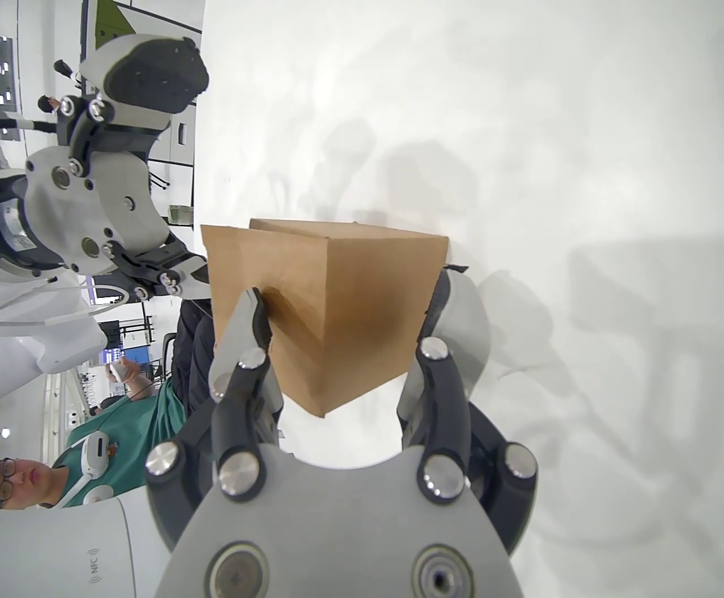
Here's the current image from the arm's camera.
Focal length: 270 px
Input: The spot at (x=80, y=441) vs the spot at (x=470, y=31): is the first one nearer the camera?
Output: no
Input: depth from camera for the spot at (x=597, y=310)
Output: 104 mm or so.
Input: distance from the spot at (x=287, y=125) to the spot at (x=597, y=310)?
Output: I get 293 mm.
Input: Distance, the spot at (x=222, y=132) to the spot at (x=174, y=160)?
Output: My estimate is 1447 mm.
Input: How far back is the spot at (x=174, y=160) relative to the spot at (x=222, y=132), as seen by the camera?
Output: Looks like 1111 mm.
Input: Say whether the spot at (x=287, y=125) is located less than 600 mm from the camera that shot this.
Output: yes
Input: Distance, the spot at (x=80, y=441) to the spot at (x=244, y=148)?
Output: approx 1064 mm
